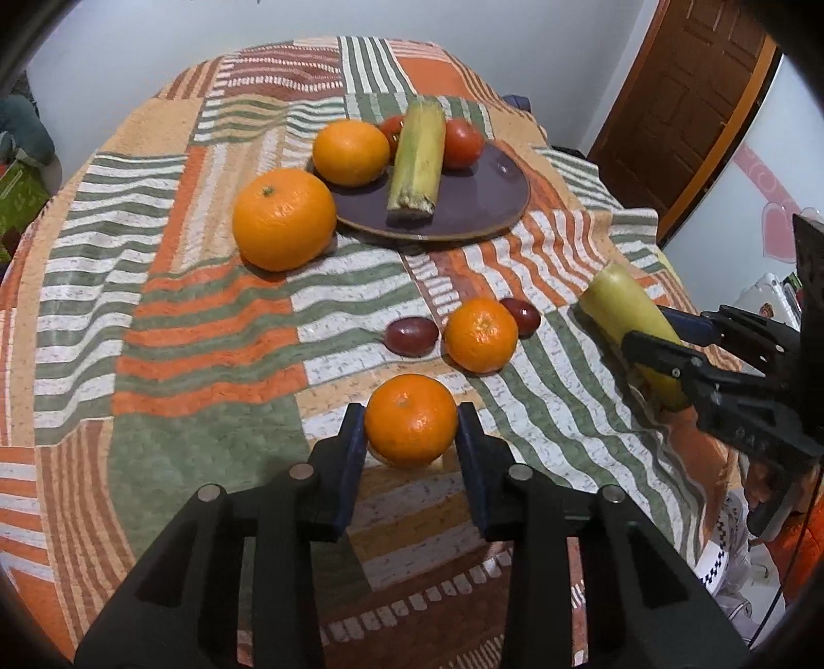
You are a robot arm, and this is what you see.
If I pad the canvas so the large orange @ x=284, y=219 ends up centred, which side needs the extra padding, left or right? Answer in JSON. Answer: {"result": "left"}
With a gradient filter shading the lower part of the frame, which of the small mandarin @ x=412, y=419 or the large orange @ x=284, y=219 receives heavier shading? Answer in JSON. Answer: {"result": "the small mandarin"}
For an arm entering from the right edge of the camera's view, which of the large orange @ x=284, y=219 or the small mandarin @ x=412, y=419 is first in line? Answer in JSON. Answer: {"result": "the small mandarin"}
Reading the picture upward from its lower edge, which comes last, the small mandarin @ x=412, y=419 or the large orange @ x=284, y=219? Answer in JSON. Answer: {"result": "the large orange"}
